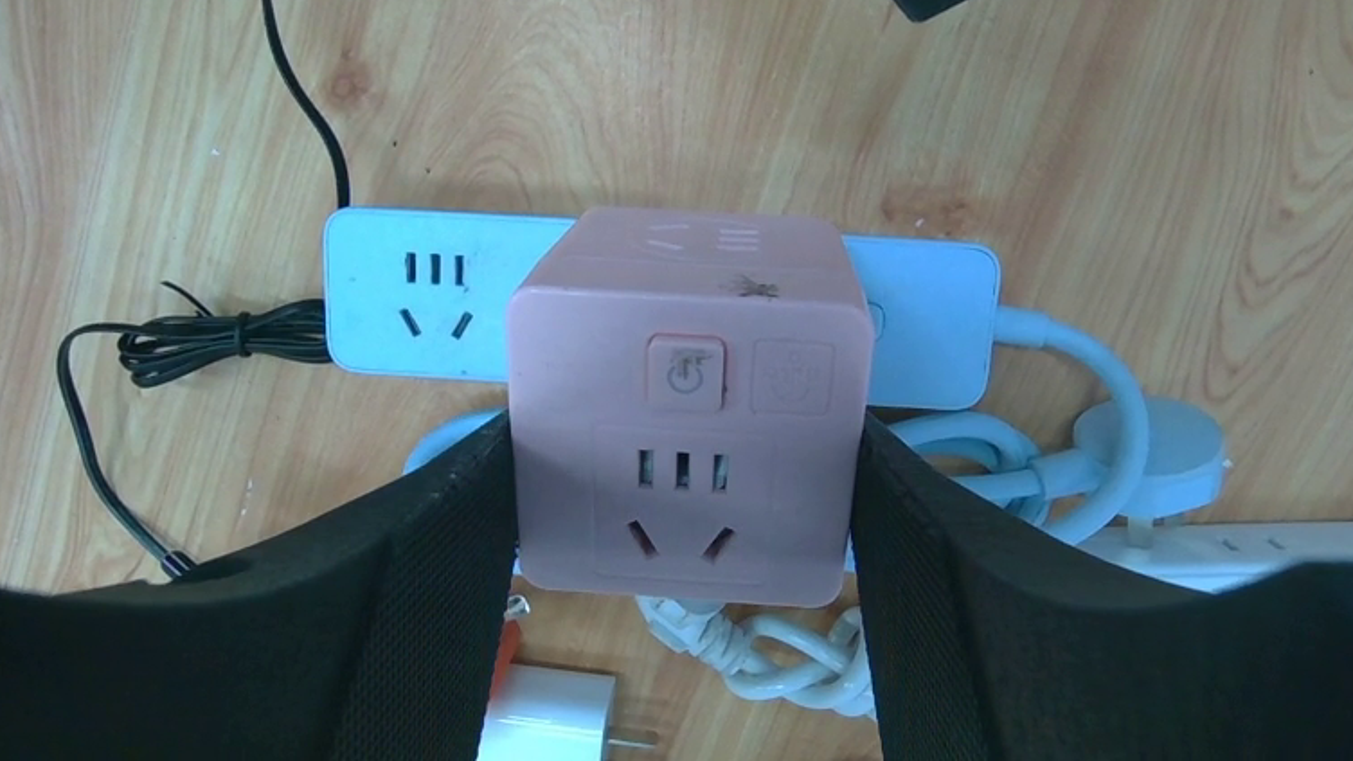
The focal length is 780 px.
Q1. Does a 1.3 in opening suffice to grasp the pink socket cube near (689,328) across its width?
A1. No.

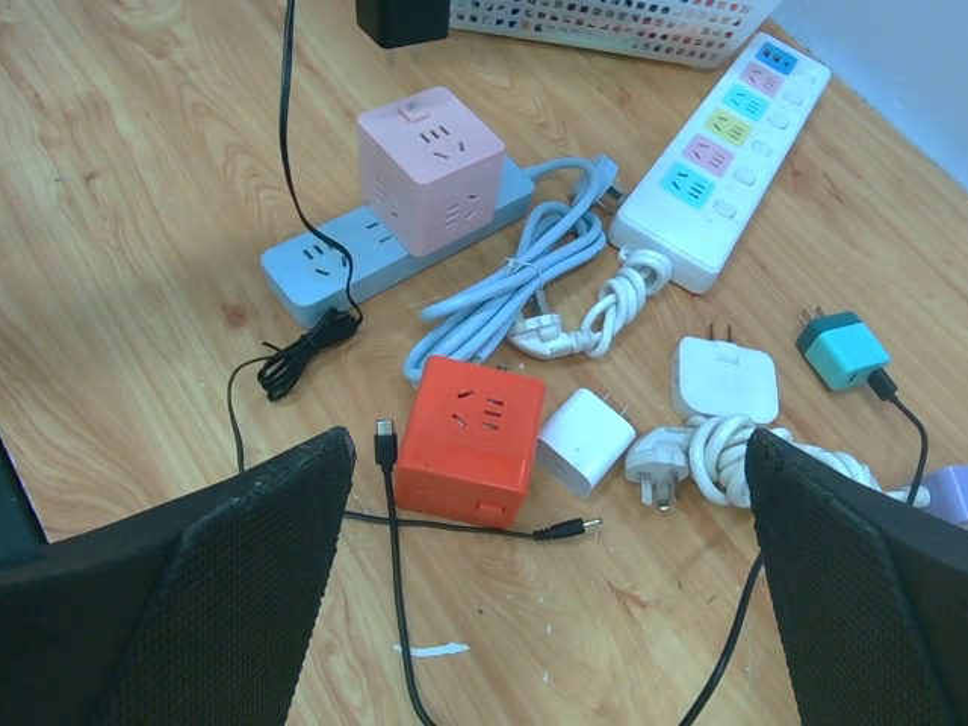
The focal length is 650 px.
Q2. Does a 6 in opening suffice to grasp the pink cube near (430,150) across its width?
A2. Yes.

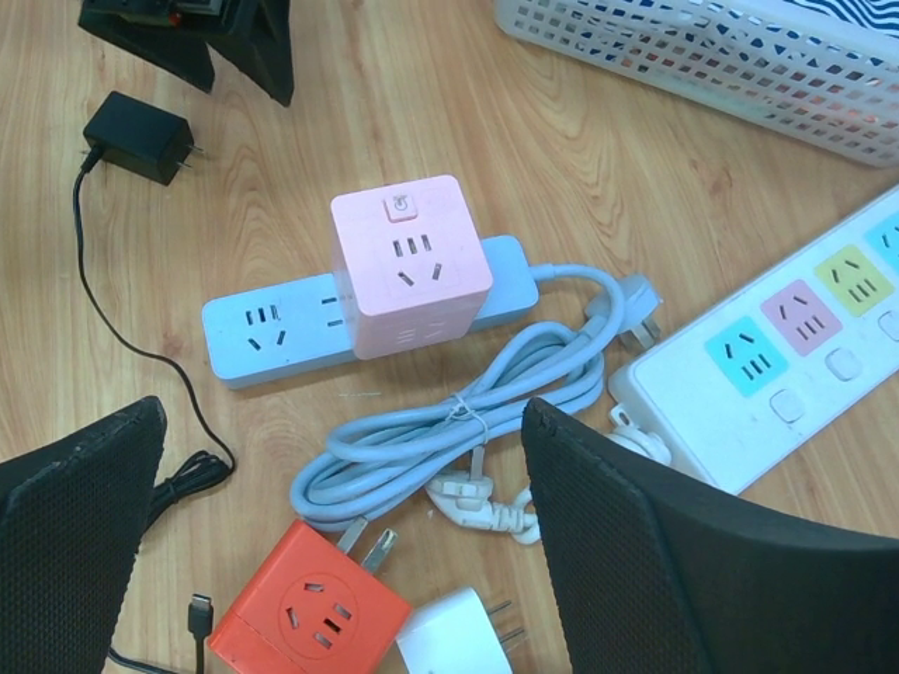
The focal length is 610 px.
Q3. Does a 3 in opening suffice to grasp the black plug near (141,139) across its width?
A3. Yes.

